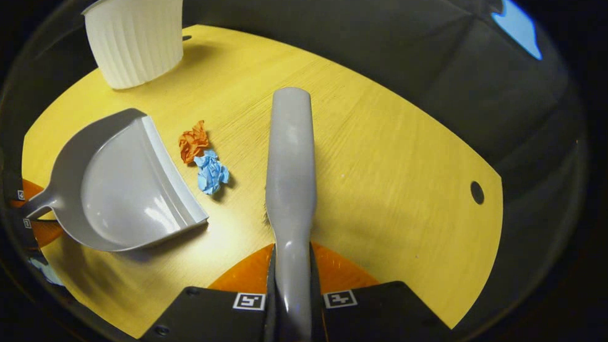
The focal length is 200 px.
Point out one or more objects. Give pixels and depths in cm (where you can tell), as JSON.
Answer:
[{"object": "blue scrap", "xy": [211, 172]}, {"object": "bin", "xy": [137, 31]}, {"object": "broom handle", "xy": [291, 179]}, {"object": "dustpan", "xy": [127, 192], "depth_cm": 15.2}, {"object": "orange scrap", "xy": [193, 141]}]

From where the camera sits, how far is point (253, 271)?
93 mm

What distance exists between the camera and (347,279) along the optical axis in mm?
86

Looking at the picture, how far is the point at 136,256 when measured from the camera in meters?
0.12

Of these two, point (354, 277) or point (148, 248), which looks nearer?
point (354, 277)

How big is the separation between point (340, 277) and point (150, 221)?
0.18m

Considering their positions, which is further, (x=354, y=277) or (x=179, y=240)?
(x=179, y=240)

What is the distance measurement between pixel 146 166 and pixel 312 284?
0.21 metres

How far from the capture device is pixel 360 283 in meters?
0.08

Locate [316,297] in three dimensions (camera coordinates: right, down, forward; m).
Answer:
(0.007, 0.064, 0.073)

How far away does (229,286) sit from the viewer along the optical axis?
77 mm

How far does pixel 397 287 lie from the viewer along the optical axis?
0.224 ft

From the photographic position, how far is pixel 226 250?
0.15m

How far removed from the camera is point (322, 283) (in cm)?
8.4

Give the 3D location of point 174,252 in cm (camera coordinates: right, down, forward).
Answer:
(-11.5, 8.7, 14.0)

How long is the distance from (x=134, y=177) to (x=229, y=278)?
0.17m

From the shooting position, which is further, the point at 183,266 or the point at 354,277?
the point at 183,266

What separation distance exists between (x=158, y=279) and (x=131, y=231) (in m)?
0.06
